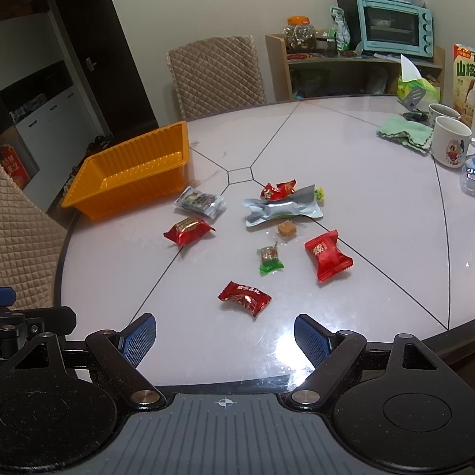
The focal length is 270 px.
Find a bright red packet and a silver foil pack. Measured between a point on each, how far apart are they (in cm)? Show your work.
Bright red packet: at (188, 230), depth ≈ 39.1 cm
Silver foil pack: at (301, 203), depth ≈ 39.4 cm
Offset across the image ≈ 17.3 cm
Depth offset = 39.4 - 39.1 = 0.3 cm
Straight-line distance = sqrt(offset across the image^2 + depth offset^2) = sqrt(17.3^2 + 0.3^2) = 17.3 cm
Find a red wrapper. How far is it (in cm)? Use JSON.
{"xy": [332, 261], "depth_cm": 30.9}
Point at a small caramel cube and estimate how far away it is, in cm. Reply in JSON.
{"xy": [287, 228], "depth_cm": 37.0}
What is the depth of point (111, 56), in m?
2.32
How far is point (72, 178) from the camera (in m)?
2.30
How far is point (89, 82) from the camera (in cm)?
253.3
